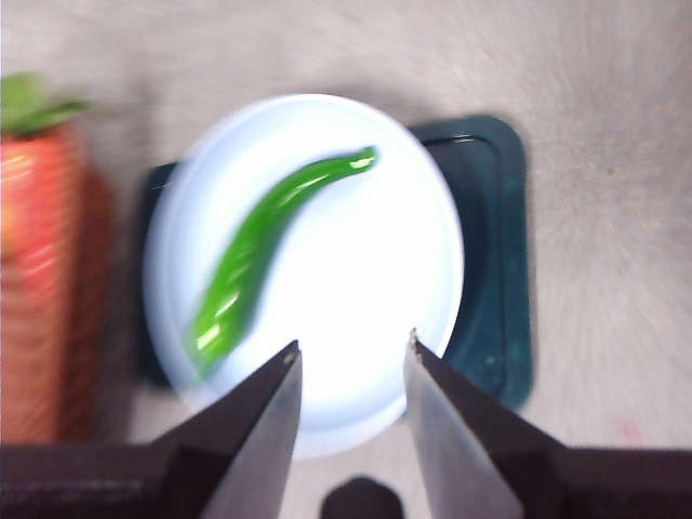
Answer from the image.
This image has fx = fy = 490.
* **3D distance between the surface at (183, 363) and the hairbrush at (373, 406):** Not in view.
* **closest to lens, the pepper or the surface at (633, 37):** The surface at (633, 37).
